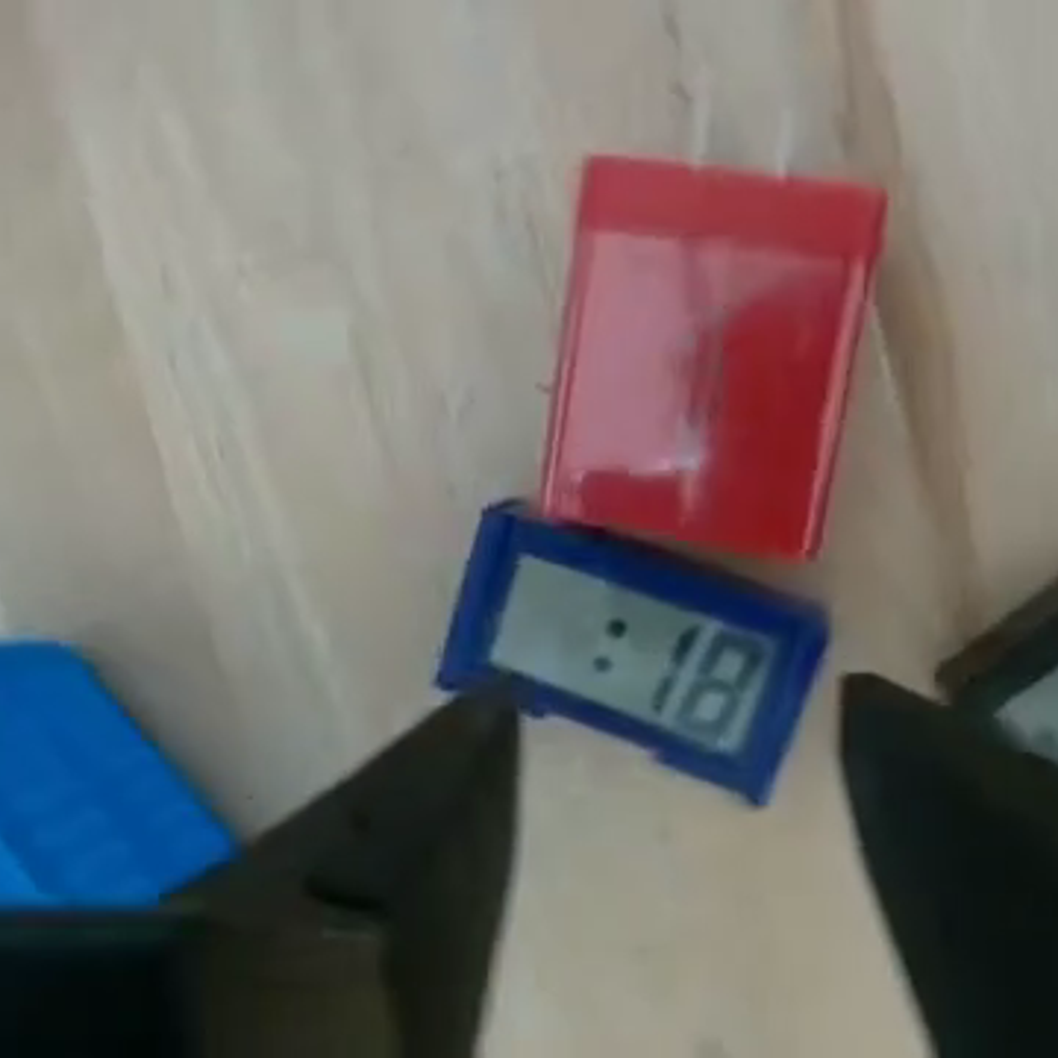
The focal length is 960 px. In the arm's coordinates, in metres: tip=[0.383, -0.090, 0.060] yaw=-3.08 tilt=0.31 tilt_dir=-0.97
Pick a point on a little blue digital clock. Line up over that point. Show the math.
Little blue digital clock: at (650, 648)
Where the gripper would land: (700, 624)
Offset right in the image ≈ -0.008 m
Offset up in the image ≈ -0.004 m
Image right, in the arm's axes = (cos(yaw), sin(yaw)) = (cos(-3.08), sin(-3.08)) = (-0.998, -0.062)
Image up, in the arm's axes = (-sin(yaw), cos(yaw)) = (0.062, -0.998)
Move = offset right × image right + offset up × image up = -0.008 × (-0.998, -0.062) + (-0.004) × (0.062, -0.998) = (0.008, 0.004) m
New position = tip + move = (0.383, -0.090) + (0.008, 0.004) = (0.391, -0.086) m
Distance to move = √(0.008² + 0.004²) = 0.009 m
Lined up already (within 0.02 m)? 0.009 < 0.02, so yes
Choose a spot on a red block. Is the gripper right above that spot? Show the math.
Red block: at (721, 265)
Where the gripper would land: (700, 624)
Offset right in the image ≈ 0.004 m
Offset up in the image ≈ 0.057 m
Image right, in the arm's axes = (cos(yaw), sin(yaw)) = (cos(-3.08), sin(-3.08)) = (-0.998, -0.062)
Image up, in the arm's axes = (-sin(yaw), cos(yaw)) = (0.062, -0.998)
Move = offset right × image right + offset up × image up = 0.004 × (-0.998, -0.062) + 0.057 × (0.062, -0.998) = (0.000, -0.057) m
New position = tip + move = (0.383, -0.090) + (0.000, -0.057) = (0.383, -0.147) m
Distance to move = √(0.000² + (-0.057)²) = 0.057 m
Lined up (within 0.02 m)? 0.057 ≥ 0.02, so no
